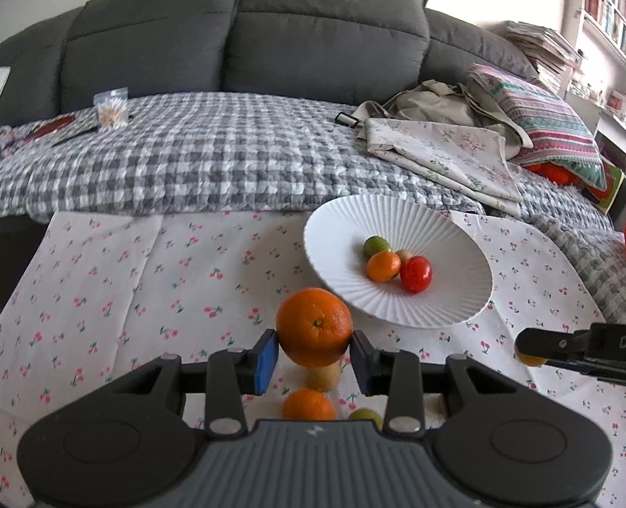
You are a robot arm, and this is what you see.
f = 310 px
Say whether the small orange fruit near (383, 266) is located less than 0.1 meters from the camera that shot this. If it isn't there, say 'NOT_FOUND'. no
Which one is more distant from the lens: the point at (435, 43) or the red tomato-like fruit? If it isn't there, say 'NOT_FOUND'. the point at (435, 43)
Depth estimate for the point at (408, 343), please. around 0.271 meters
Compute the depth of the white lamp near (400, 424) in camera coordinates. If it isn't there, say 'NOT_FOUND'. NOT_FOUND
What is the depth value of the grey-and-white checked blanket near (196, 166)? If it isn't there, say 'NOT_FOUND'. around 0.384 meters
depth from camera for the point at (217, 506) around 0.036 meters
